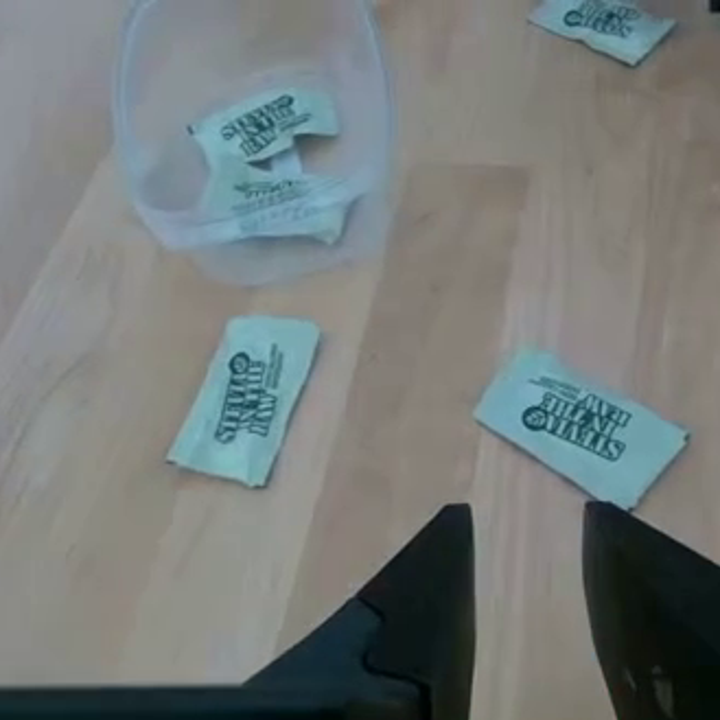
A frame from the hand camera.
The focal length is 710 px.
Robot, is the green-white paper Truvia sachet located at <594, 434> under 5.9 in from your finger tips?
Yes.
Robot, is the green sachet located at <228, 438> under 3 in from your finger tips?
No.
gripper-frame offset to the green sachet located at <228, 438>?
Left by 3.4 in, down by 1.4 in, forward by 4.6 in.
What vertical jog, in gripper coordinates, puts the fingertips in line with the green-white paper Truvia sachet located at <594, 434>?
Down by 1.2 in.
